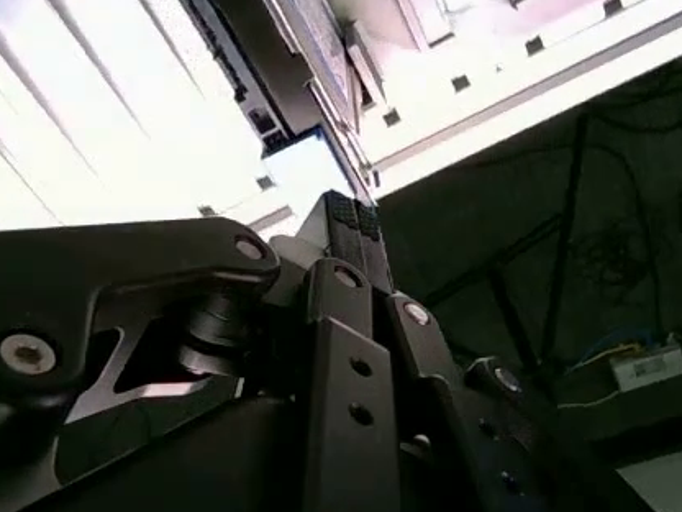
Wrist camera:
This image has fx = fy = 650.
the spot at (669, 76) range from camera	47.9 inches.
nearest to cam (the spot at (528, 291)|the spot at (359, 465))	The spot at (359, 465).
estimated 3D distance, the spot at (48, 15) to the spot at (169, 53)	2.5 inches.
